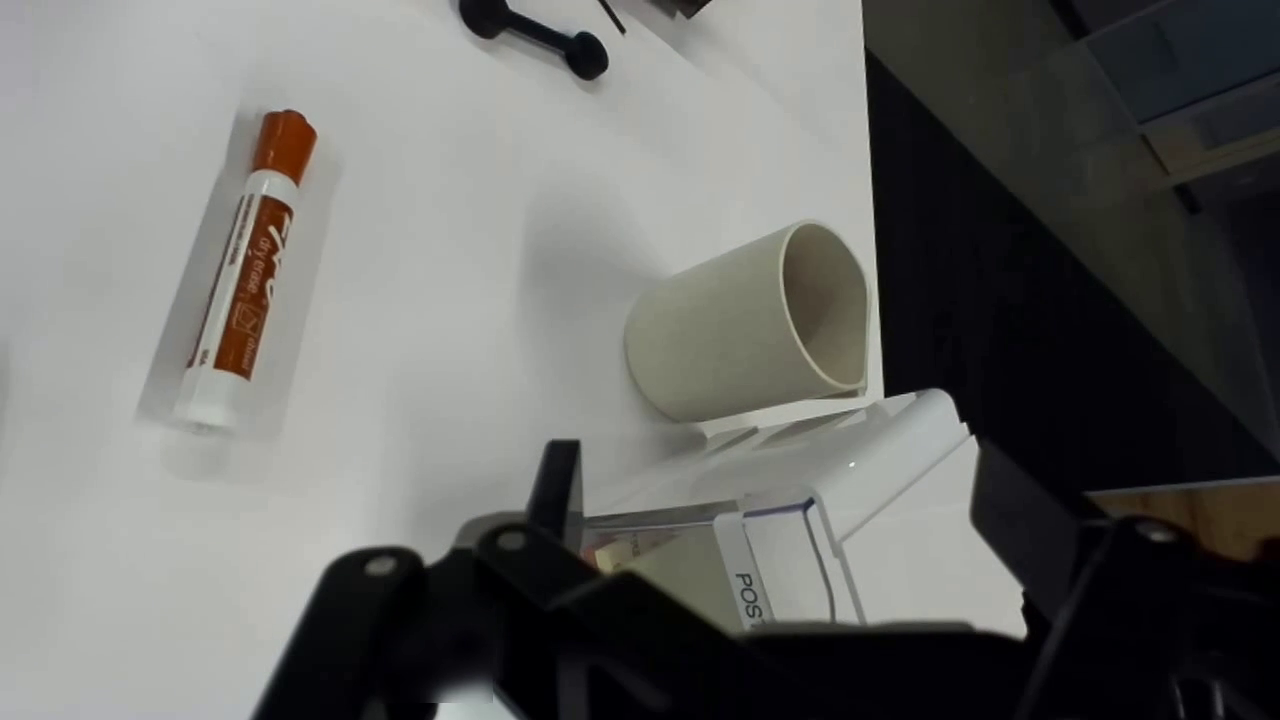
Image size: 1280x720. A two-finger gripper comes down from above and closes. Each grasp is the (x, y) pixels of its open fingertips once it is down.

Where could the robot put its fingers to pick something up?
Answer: [[183, 242], [304, 285]]

